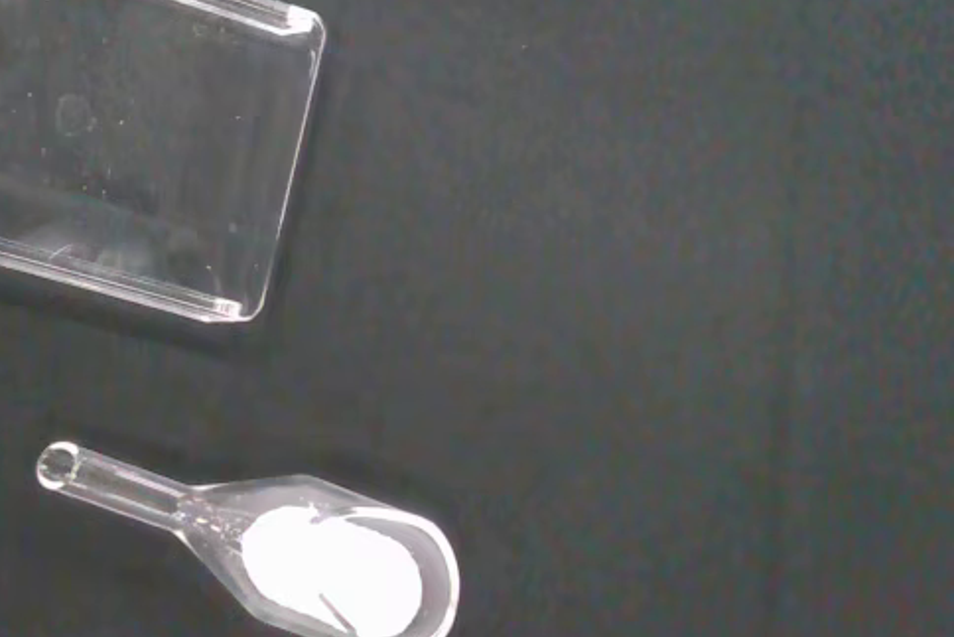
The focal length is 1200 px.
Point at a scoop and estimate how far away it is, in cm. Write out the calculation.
Position in the image: (330, 565)
Opposite edges: (40, 456), (455, 611)
Apparent size = √((455 − 40)² + (611 − 456)²) = 443 px
Physical size ≈ 11.0 cm
Distance from the camera = focal length × physical size / apparent size = 1200 × 11.0 / 443 = 29.8 cm
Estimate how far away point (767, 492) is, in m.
0.35
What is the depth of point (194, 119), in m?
0.34
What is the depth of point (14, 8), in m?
0.33
